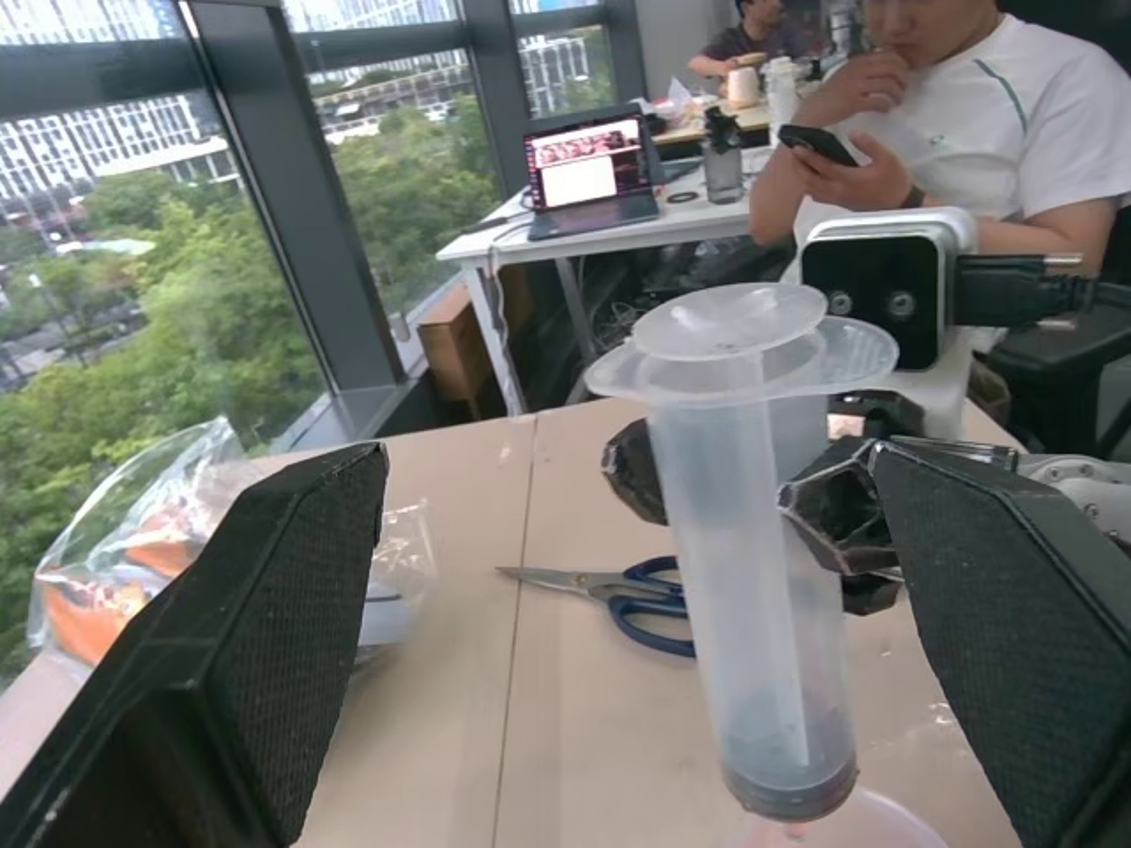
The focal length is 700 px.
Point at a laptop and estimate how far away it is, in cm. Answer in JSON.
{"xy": [587, 166], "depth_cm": 160.4}
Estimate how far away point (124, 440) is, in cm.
111.1
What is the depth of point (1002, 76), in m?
0.878
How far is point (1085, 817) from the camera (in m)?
0.062
